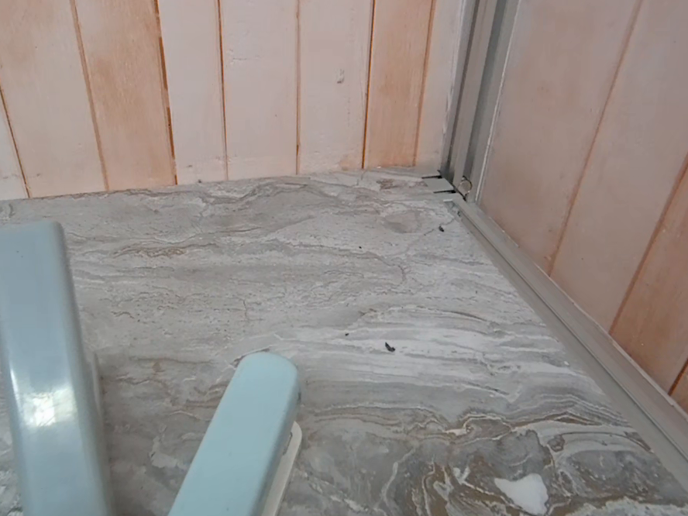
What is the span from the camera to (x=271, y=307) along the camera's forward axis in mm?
328

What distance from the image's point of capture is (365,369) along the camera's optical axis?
29.0 cm

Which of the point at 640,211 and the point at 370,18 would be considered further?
the point at 370,18

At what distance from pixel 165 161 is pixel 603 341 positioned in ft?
1.186

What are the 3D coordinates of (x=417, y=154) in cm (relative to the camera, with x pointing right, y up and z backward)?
(6.7, 9.3, -51.7)

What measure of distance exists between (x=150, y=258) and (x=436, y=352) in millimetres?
210

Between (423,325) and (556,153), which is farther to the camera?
(556,153)

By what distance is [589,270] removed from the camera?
383mm

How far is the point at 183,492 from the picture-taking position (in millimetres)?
174

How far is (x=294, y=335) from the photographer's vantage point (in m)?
0.309

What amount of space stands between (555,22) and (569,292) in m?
0.181

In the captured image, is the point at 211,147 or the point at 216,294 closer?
the point at 216,294

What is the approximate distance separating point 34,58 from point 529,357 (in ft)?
1.356

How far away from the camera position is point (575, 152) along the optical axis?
38.9cm

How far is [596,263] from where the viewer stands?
378 mm

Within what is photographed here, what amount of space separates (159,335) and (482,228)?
263mm

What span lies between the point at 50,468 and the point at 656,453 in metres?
0.265

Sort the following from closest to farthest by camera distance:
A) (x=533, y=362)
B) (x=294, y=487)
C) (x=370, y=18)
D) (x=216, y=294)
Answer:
1. (x=294, y=487)
2. (x=533, y=362)
3. (x=216, y=294)
4. (x=370, y=18)

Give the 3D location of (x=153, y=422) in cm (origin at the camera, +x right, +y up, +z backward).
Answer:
(-9.7, -7.7, -25.0)

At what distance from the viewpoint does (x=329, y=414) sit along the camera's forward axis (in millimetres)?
263

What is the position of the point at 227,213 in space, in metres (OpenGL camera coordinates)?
(-0.101, 0.035, -0.430)

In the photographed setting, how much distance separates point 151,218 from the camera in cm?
41.9

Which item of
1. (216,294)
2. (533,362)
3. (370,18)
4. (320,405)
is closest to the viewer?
(320,405)
